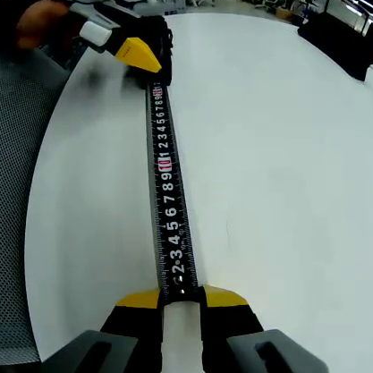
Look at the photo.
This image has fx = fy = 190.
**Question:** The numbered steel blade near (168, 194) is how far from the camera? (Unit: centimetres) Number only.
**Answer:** 14

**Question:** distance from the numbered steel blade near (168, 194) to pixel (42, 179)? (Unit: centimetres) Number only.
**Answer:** 15

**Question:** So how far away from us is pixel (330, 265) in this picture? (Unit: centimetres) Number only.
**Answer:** 12

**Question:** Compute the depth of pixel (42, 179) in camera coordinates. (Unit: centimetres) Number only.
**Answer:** 16

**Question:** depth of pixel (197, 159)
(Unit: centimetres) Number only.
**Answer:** 16

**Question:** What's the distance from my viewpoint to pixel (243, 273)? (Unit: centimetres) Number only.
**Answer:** 12

